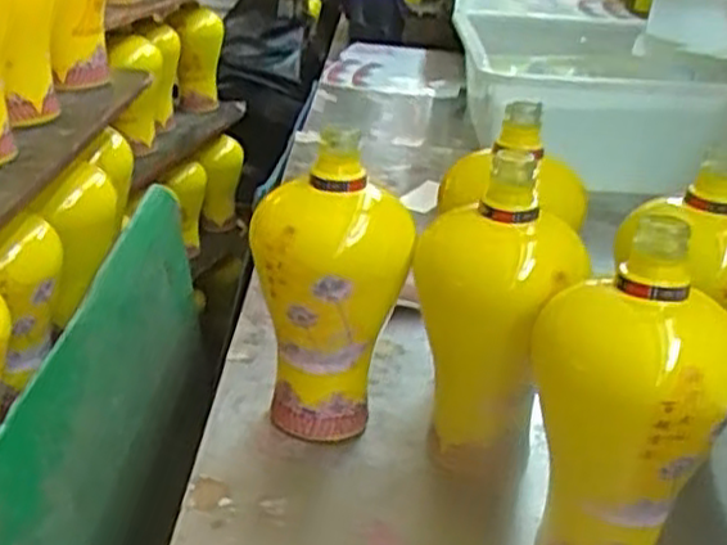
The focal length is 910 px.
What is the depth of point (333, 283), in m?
0.567
